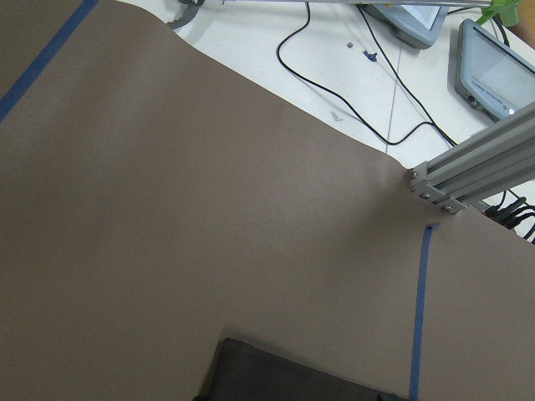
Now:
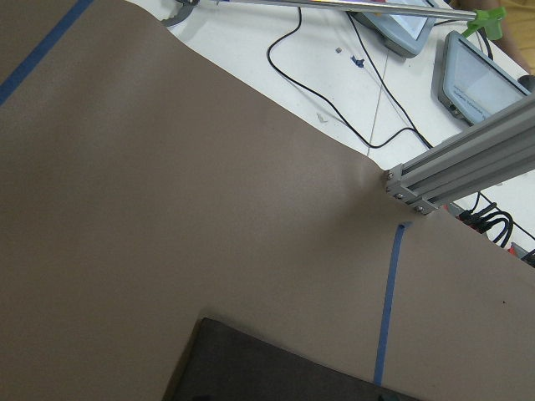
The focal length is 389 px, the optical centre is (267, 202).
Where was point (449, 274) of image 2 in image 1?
[481, 276]
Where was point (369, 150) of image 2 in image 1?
[387, 147]
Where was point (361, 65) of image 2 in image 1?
[374, 59]
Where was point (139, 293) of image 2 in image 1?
[156, 315]
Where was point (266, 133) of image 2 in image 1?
[281, 135]
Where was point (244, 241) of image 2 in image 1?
[264, 252]
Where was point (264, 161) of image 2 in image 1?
[281, 166]
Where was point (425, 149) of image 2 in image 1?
[447, 145]
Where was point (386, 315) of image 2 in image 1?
[419, 324]
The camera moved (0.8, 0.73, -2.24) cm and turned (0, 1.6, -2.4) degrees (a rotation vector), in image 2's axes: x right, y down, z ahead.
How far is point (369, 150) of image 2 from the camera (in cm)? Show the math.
Match in image 1: (387, 147)
Lens distortion: small
Without the rotation = (387, 147) rotated by (0, -1.6, 2.4) degrees = (377, 152)
Parallax in x = 377 − 369 = 8 px, too small to triangulate
Depth by eye ≈ 63.6 cm
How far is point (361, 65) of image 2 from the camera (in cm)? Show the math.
Match in image 1: (374, 59)
Lens distortion: small
Without the rotation = (374, 59) rotated by (0, -1.6, 2.4) degrees = (368, 64)
Parallax in x = 368 − 361 = 7 px, too small to triangulate
Depth by eye ≈ 70.5 cm
